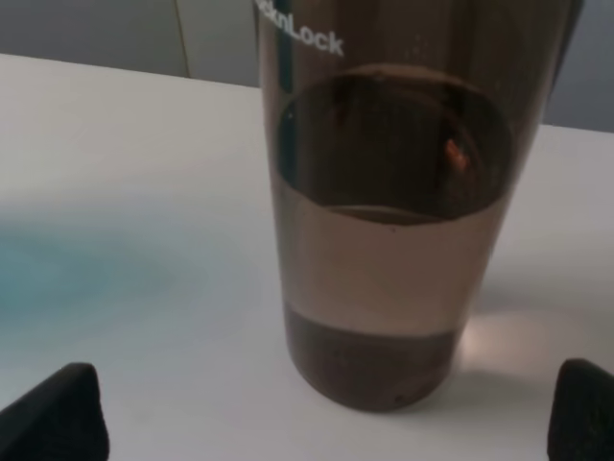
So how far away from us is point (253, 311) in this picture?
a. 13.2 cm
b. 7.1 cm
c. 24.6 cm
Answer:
c
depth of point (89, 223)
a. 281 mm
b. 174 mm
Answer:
a
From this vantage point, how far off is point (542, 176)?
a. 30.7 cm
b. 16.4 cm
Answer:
a
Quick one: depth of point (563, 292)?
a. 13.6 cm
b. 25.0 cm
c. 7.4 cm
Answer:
b
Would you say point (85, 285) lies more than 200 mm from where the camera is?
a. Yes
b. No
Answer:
a
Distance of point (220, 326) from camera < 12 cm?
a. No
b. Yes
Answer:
a
